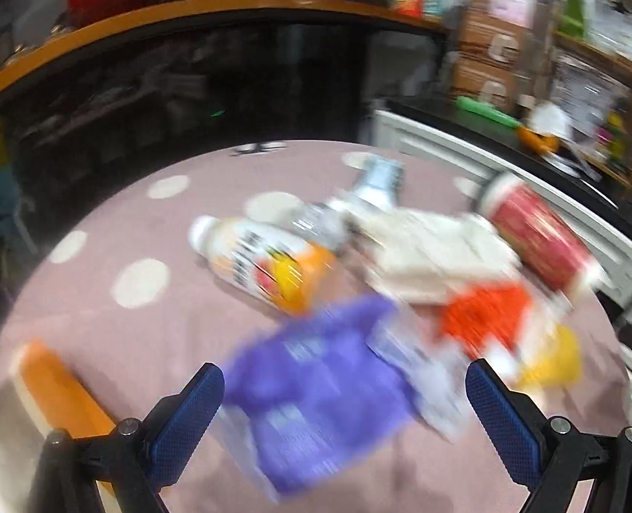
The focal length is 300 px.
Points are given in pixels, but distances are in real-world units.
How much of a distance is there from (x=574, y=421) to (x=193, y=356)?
0.346 meters

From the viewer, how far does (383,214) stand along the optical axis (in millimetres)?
270

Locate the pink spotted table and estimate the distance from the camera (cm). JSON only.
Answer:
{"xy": [99, 311], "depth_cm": 25.5}

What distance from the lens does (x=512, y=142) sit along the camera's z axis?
0.558m

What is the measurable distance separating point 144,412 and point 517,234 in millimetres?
406

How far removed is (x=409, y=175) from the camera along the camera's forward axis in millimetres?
452

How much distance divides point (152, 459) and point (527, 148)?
2.565ft

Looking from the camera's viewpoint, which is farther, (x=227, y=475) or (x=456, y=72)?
(x=456, y=72)

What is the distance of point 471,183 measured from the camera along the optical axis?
449 millimetres

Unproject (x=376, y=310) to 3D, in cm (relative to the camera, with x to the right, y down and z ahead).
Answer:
(4.3, 3.8, 21.0)

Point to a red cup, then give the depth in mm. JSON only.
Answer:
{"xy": [540, 239], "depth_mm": 262}

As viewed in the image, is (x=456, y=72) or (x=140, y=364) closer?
(x=140, y=364)

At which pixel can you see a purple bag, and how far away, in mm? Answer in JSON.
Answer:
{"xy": [324, 400], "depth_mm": 185}

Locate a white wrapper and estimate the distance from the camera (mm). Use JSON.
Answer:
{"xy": [433, 258], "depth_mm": 224}

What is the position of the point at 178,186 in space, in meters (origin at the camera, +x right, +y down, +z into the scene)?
(-0.216, -0.112, 0.429)

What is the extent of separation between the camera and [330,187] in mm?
417

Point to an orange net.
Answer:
(486, 317)

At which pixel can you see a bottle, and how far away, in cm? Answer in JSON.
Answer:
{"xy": [265, 263], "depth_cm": 22.8}

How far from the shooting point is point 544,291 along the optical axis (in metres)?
0.277

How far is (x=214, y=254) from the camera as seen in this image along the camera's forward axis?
0.837 feet

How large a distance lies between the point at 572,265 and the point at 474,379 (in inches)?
10.20

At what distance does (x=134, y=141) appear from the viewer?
0.995 metres

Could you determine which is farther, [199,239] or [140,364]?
[199,239]
